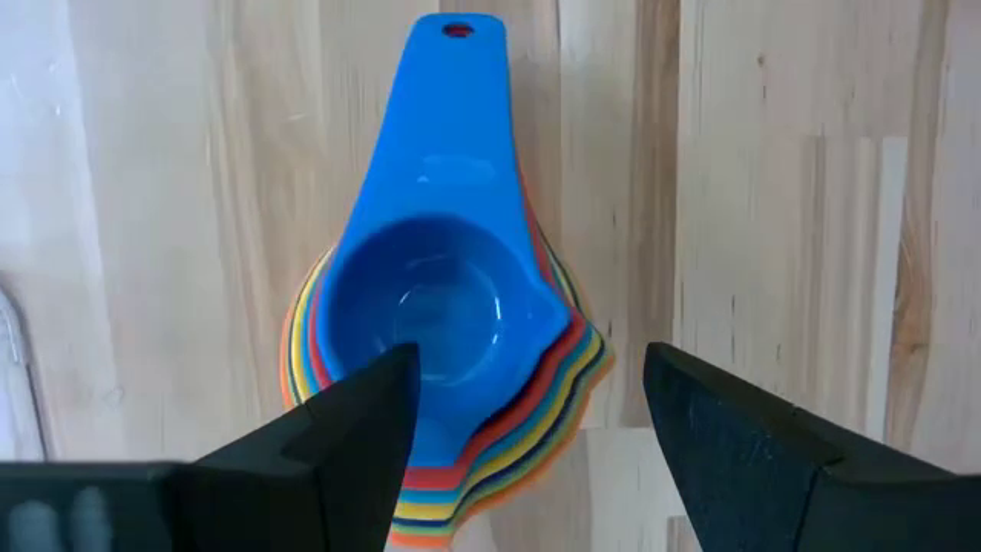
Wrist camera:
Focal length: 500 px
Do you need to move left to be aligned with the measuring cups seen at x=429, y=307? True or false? True.
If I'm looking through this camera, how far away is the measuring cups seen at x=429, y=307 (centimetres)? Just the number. 12.4
